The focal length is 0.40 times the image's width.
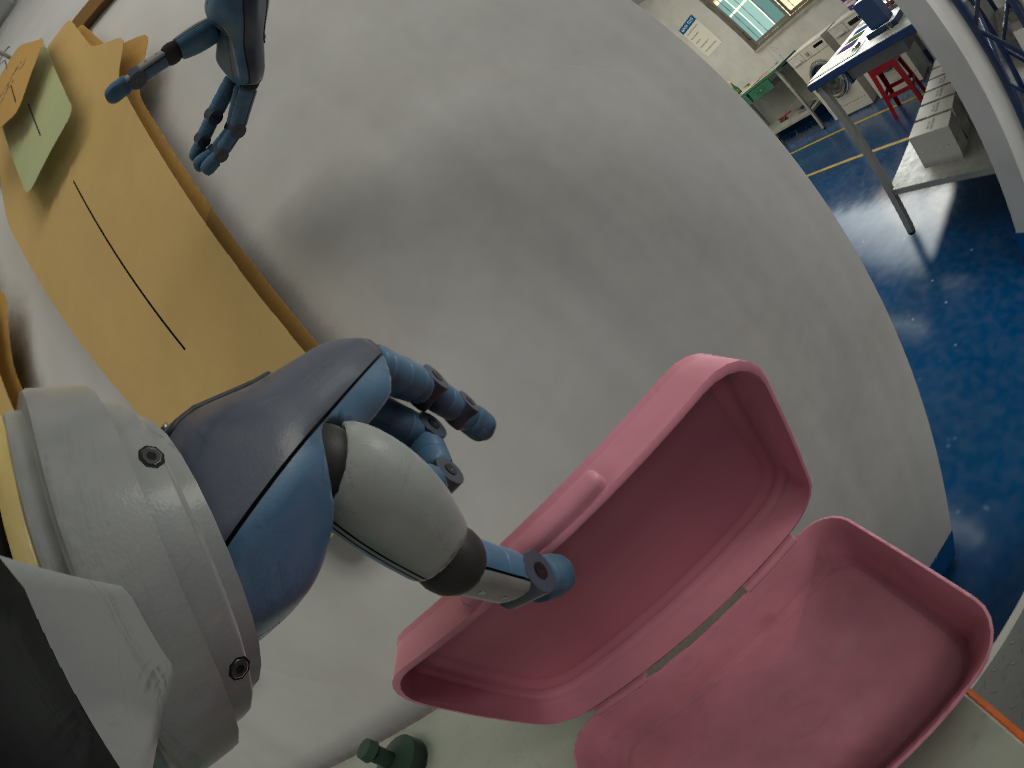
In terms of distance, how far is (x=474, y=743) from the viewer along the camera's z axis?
0.283 m

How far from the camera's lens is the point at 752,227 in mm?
342

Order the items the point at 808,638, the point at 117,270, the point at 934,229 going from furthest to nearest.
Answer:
the point at 934,229, the point at 117,270, the point at 808,638

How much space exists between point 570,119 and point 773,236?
237mm

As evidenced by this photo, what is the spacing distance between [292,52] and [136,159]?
0.190m

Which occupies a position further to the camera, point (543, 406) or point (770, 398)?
point (543, 406)

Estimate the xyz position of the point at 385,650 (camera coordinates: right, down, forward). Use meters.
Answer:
(-0.143, 0.300, 0.377)

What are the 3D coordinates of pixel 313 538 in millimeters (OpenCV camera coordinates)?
(-35, 27, 62)

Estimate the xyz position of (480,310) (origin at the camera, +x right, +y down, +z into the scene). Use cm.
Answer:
(-2.6, -6.1, 33.5)

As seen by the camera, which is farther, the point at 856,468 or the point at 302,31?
the point at 856,468

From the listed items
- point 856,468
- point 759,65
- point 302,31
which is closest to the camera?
point 302,31

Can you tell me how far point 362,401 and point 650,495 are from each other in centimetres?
13.5

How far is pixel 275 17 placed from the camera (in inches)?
10.50

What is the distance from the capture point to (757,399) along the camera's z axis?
0.153 metres

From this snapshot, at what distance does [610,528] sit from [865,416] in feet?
1.529

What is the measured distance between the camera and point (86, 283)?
9.05 inches

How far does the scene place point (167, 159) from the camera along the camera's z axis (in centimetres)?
24.8

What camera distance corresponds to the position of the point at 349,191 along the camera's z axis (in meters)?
0.310

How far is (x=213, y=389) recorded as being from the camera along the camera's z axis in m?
0.258

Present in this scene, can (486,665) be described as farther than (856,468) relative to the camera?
No

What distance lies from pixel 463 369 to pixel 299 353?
13.5 cm

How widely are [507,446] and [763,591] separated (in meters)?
0.235

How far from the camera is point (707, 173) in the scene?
33.1cm
